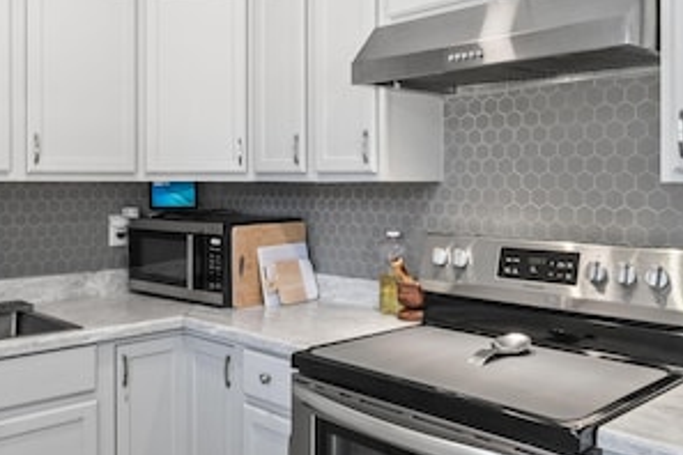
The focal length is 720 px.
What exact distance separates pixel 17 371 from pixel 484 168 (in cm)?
158

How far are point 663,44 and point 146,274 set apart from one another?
6.70ft

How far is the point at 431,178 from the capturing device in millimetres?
2518

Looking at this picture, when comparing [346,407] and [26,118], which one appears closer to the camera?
[346,407]

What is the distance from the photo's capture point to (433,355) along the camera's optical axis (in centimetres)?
200

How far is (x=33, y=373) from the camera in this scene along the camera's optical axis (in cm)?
210

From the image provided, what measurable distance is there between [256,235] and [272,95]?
0.53m

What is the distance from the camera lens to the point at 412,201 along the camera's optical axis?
2637mm

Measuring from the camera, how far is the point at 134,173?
9.06 ft

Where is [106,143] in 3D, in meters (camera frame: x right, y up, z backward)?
(-0.89, 0.32, -2.65)

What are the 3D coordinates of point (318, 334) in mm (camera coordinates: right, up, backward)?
(-79, -325, -2253)

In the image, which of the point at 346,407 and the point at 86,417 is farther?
the point at 86,417

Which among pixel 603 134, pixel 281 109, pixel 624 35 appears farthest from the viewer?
pixel 281 109

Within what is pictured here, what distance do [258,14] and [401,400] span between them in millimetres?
1584

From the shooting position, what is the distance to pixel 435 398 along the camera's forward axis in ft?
5.55

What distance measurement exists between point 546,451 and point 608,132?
3.31ft

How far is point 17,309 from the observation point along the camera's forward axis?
8.34 feet

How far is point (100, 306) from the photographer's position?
105 inches

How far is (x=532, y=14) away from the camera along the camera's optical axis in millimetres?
1857

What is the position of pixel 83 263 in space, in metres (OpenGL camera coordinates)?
(-1.08, -0.15, -2.93)

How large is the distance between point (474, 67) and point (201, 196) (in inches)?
66.4

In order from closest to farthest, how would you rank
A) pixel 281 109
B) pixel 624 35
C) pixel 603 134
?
pixel 624 35 → pixel 603 134 → pixel 281 109

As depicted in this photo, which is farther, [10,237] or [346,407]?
[10,237]
